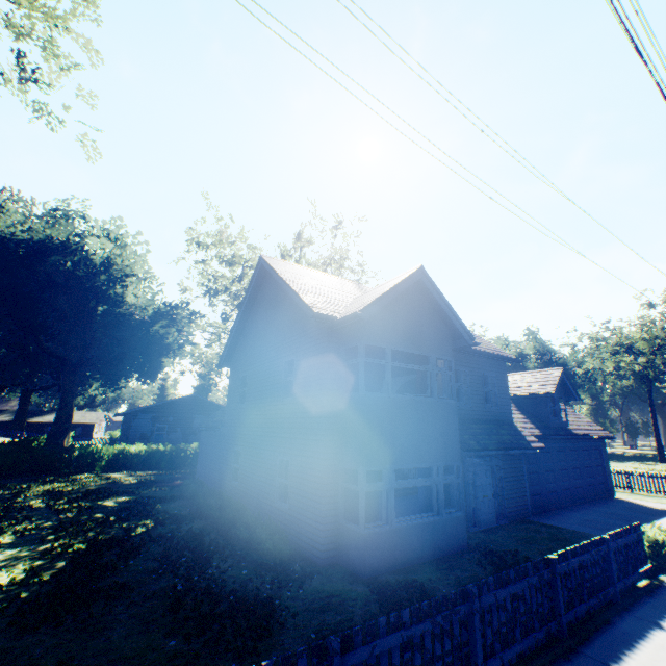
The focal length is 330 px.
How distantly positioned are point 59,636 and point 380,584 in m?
6.29

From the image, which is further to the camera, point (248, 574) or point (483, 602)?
point (248, 574)

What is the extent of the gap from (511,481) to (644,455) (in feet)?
211

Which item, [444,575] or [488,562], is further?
[488,562]

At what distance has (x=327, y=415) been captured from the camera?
9953mm

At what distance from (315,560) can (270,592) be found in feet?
6.36

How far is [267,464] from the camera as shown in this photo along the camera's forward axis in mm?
12617

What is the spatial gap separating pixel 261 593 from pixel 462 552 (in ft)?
20.5

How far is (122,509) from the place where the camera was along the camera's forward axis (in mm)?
14352

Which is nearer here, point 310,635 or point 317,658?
point 317,658

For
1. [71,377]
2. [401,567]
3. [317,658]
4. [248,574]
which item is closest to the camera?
[317,658]

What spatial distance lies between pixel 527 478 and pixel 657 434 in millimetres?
43106

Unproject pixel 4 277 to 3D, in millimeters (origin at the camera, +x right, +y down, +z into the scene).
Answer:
(-31119, -5277, 31562)

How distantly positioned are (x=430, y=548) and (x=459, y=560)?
2.82 feet

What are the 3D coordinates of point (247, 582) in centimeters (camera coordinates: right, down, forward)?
(-204, 592, 791)

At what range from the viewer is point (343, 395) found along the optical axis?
400 inches

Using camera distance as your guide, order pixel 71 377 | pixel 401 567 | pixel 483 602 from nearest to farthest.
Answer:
pixel 483 602 → pixel 401 567 → pixel 71 377

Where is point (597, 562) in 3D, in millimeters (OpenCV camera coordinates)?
(5810, 5033, 7305)

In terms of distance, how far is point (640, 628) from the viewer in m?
6.20

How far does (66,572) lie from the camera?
8.15 meters

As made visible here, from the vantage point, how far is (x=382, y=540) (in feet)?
28.7

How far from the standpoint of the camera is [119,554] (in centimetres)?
936

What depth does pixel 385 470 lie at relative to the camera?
60.1 ft
